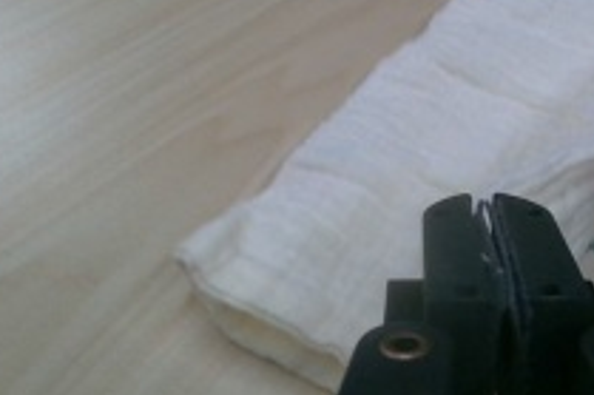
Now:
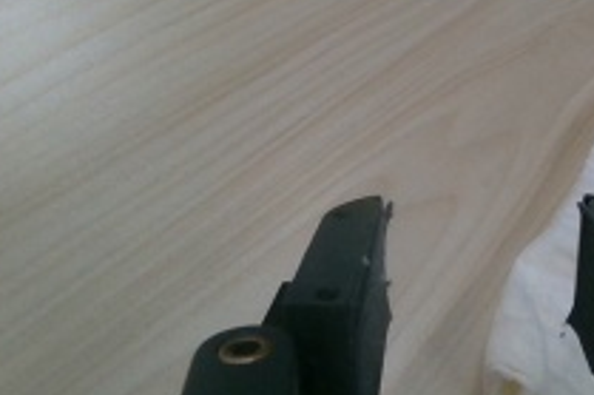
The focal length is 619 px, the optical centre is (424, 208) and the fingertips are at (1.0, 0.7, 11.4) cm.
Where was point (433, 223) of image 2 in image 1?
[259, 149]
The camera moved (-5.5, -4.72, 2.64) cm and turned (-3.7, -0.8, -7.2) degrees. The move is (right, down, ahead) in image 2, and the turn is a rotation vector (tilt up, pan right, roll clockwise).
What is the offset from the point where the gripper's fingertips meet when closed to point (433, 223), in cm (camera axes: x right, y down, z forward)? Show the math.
Match in image 1: (259, 149)
Lens distortion: small
With the camera's turn undone = (259, 149) rotated by (3.7, 0.8, 7.2) degrees = (278, 89)
Disparity in x = 278 − 433 = -155 px
Pixels from centre = 278 − 424 = -146 px
Depth = (focal length × move right − pixels from centre × move ahead) ÷ disparity = (619 × (-5.5) − (-146) × 2.64) ÷ (-155) = (-3404.5 − (-385.44)) ÷ (-155) = -3019.06 ÷ (-155) = 19.5 cm
Right of the camera = (x − centre x) × depth ÷ focal length = (433 − 424) × 19.5 ÷ 619 = 0.3 cm
Down from the camera = (y − centre y) × depth ÷ focal length = (223 − 208) × 19.5 ÷ 619 = 0.5 cm
Offset = (right, down, depth) − fingertips = (0.3, 0.5, 19.5) − (1.0, 0.7, 11.4) = (-0.7, -0.2, 8.1) cm
If I closed now, would that point be between the fingertips? no
